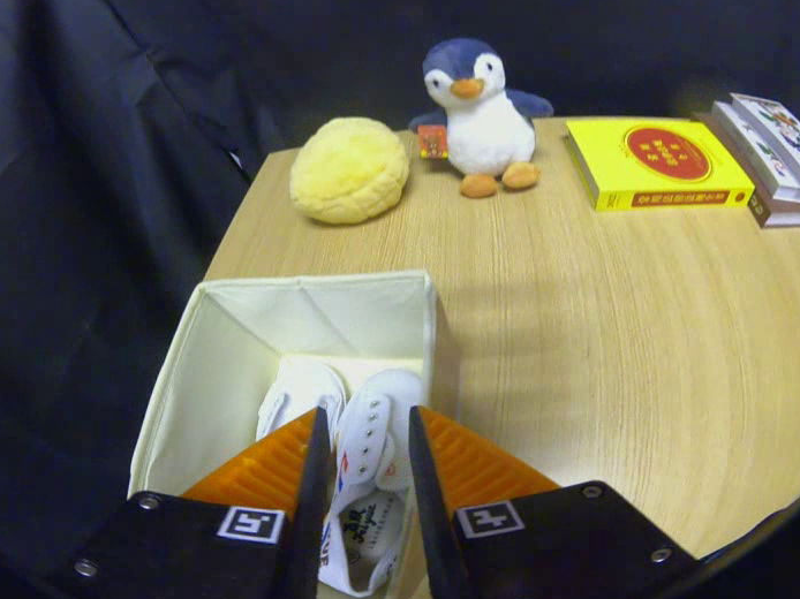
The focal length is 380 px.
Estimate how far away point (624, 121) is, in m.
0.46
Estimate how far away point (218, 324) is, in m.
0.30
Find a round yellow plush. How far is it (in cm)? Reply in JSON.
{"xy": [352, 166], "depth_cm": 44.5}
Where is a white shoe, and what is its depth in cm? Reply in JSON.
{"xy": [306, 387], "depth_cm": 34.5}
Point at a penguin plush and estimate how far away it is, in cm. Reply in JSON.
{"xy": [490, 114], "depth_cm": 41.9}
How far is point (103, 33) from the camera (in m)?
0.55
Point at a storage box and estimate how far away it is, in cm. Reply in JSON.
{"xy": [362, 321], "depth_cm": 29.6}
